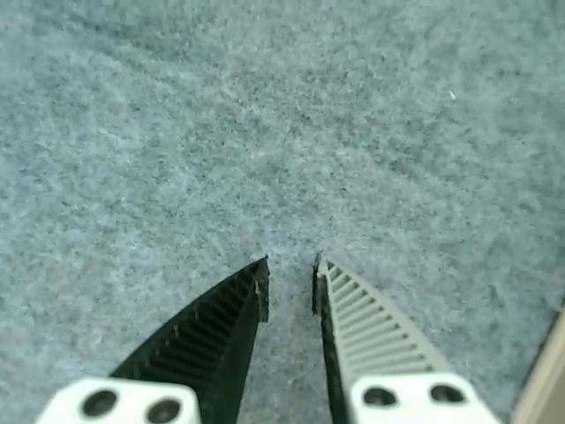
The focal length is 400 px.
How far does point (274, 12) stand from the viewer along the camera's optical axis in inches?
4.64

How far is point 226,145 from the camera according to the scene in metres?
0.123

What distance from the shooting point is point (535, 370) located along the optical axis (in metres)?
0.132

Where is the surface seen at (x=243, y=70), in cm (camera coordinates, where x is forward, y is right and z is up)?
(12.0, -1.2, 4.3)

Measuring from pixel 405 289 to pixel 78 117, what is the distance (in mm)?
116

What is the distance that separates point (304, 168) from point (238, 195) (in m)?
0.022

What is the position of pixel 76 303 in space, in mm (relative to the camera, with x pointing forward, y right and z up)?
(130, -67, -30)

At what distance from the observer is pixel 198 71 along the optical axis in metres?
0.120

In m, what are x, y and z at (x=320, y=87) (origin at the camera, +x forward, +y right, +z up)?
(0.121, 0.012, 0.037)

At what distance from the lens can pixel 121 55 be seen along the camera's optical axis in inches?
4.72

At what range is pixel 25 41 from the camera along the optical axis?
0.392ft

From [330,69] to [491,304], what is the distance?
9.0 centimetres

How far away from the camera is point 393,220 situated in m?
0.126

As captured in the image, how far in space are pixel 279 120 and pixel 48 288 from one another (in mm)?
92

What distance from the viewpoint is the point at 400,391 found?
0.072 m

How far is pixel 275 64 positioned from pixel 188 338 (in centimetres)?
8.1

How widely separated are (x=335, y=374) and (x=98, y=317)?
0.083 metres

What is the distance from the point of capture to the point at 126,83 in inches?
4.76
